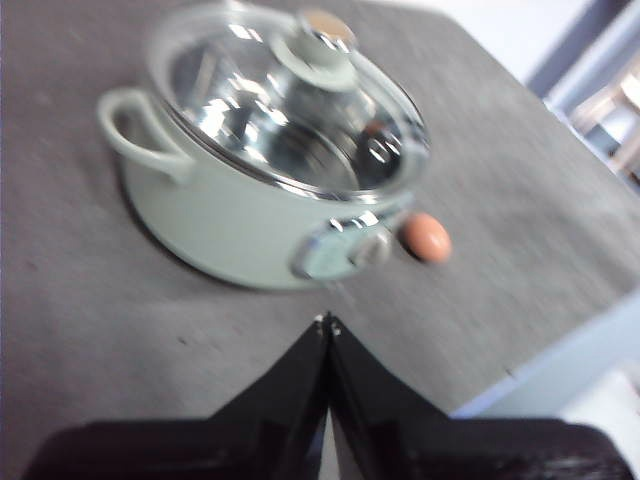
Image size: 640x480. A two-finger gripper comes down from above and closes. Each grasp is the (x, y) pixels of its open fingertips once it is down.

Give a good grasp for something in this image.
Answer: [[398, 220], [442, 265]]

